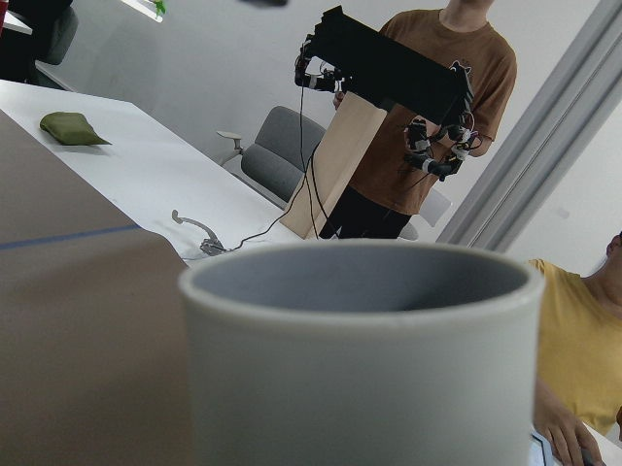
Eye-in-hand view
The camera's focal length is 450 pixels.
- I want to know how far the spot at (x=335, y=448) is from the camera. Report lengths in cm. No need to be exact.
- 10 cm
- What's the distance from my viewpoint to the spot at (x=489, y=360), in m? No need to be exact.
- 0.11 m
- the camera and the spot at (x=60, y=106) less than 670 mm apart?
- no
